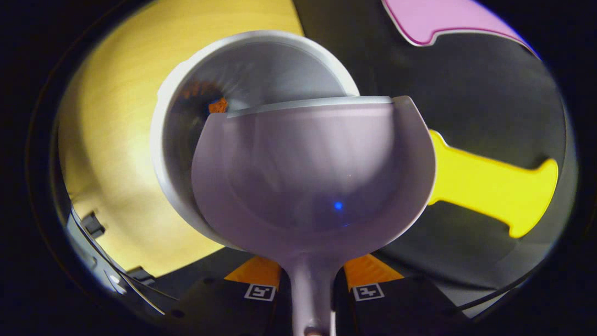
For the spot at pixel (407,78) and the spot at pixel (245,139), how much farther from the camera is the first in millimeters? 89 mm
For the spot at pixel (436,78) and the spot at pixel (229,166), how much farther from the camera is the first in millimeters? 47 mm
Between the spot at pixel (248,279) and the spot at pixel (436,78), how far is it in millimeters? 400 mm
Less than 200 mm from the camera: is that where the spot at pixel (248,279) is? yes
